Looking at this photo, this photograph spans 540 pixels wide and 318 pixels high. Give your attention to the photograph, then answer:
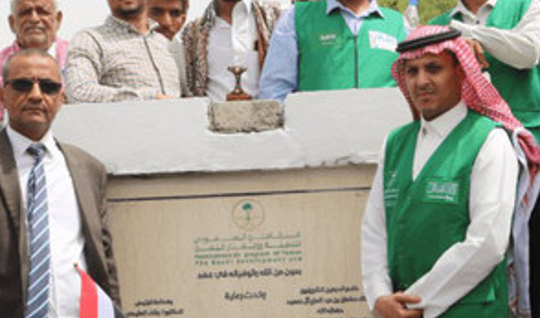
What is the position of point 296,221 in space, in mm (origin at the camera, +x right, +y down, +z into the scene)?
(119, 278, 5978)

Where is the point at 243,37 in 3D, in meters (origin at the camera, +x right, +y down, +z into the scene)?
(-0.13, -0.61, 6.74)

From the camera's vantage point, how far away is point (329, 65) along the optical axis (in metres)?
6.33

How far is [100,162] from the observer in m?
5.82

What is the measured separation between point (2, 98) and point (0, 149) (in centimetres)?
23

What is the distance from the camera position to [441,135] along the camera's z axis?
17.6 ft

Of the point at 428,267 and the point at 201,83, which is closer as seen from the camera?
the point at 428,267

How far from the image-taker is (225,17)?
22.4ft

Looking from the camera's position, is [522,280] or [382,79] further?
[382,79]

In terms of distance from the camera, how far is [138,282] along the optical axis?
6051 millimetres

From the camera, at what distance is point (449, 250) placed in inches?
201

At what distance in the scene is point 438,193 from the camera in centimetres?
525

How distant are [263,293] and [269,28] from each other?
1.46 metres

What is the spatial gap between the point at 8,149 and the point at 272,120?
1231 millimetres

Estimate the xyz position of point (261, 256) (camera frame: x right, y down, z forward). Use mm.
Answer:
(-36, 433, 5981)

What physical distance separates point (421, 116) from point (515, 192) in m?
0.51

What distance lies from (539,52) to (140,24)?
201 centimetres

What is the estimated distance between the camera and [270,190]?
6018 mm

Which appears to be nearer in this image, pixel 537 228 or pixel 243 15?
pixel 537 228

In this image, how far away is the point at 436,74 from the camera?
535cm

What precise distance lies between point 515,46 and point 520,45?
0.03 m
